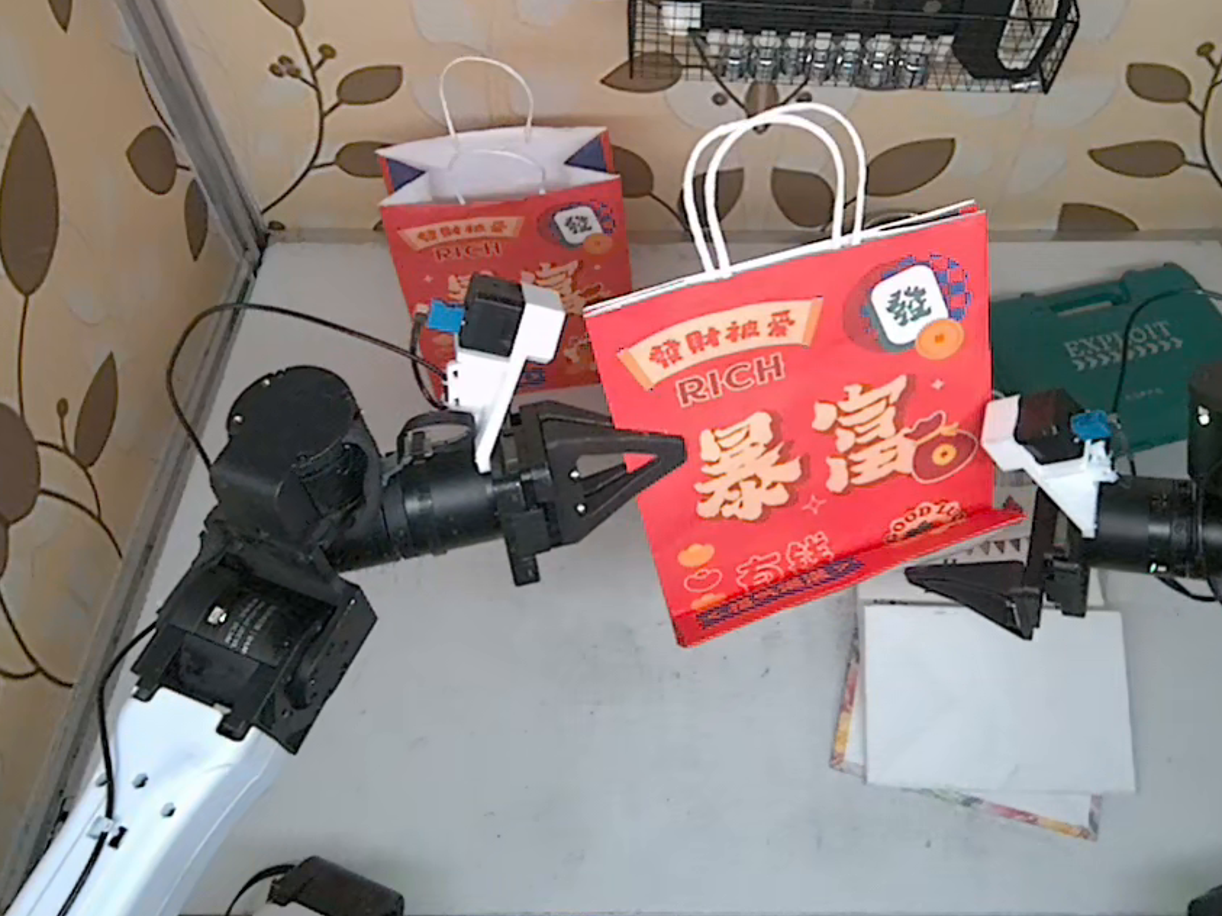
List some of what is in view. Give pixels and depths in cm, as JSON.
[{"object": "floral painted paper bag", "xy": [1073, 813], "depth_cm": 83.0}, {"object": "black socket set holder", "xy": [1009, 9], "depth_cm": 85.3}]
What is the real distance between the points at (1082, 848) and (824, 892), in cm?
20.1
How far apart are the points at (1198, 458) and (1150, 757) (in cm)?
40.6
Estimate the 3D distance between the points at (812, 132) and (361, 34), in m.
0.727
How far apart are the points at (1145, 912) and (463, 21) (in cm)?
96.6
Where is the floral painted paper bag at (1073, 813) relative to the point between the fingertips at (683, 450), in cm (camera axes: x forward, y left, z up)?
25.3, -30.1, -30.8
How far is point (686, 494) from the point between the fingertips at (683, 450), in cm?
2.9
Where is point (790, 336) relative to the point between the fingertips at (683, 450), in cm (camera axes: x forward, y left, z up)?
-2.2, -5.6, 6.1
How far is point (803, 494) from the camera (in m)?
0.615
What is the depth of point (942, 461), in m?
0.622
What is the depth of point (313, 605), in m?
0.501
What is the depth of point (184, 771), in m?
0.450
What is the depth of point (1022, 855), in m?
0.820
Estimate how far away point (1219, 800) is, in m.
0.833
